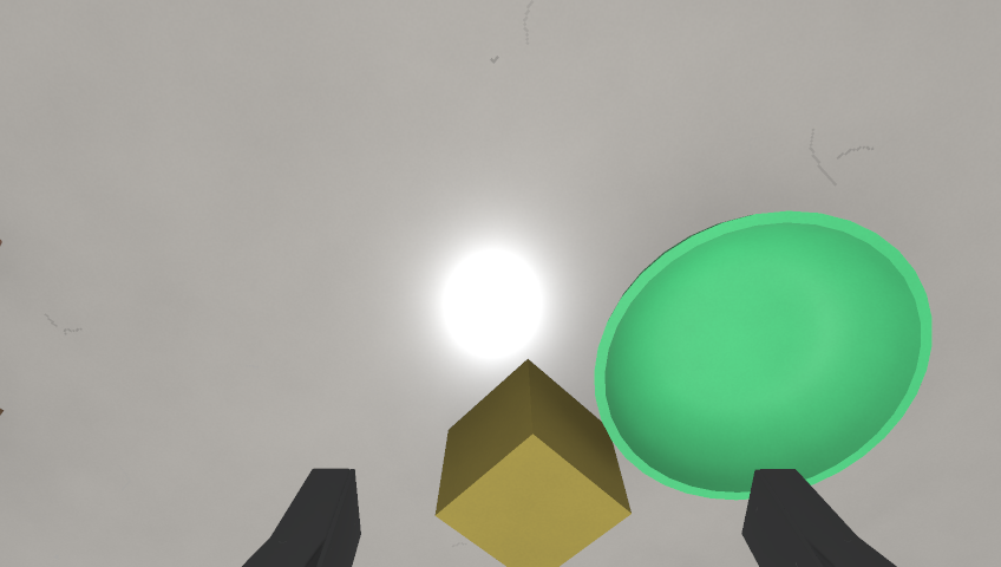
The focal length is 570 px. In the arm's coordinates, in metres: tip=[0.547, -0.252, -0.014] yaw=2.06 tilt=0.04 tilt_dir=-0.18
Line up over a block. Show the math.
Block: at (530, 474)
Going straight down, the gripper lands at: (537, 337)
Error right in the picture: about -0.002 m
Error up in the picture: about -0.021 m
Picture right, in the arm's axes = (cos(yaw), sin(yaw)) = (cos(2.06), sin(2.06)) = (-0.470, 0.883)
Picture up, in the arm's axes = (-sin(yaw), cos(yaw)) = (-0.883, -0.470)
Move = error right * picture right + error up * picture up = -0.002 * (-0.470, 0.883) + (-0.021) * (-0.883, -0.470) = (0.019, 0.008) m
Goal = tip + move = (0.547, -0.252) + (0.019, 0.008) = (0.566, -0.244) m
Distance to move = sqrt(0.019^2 + 0.008^2) = 0.021 m
Lined up already (within 0.02 m)? 0.021 >= 0.02, so no
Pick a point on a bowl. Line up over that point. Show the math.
Bowl: at (763, 352)
Going straight down, the gripper lands at: (537, 337)
Error right in the picture: about 0.070 m
Error up in the picture: about -0.002 m
Picture right, in the arm's axes = (cos(yaw), sin(yaw)) = (cos(2.06), sin(2.06)) = (-0.470, 0.883)
Picture up, in the arm's axes = (-sin(yaw), cos(yaw)) = (-0.883, -0.470)
Move = error right * picture right + error up * picture up = 0.070 * (-0.470, 0.883) + (-0.002) * (-0.883, -0.470) = (-0.031, 0.063) m
Goal = tip + move = (0.547, -0.252) + (-0.031, 0.063) = (0.516, -0.189) m
Distance to move = sqrt((-0.031)^2 + 0.063^2) = 0.070 m
Lined up already (within 0.02 m)? 0.070 >= 0.02, so no
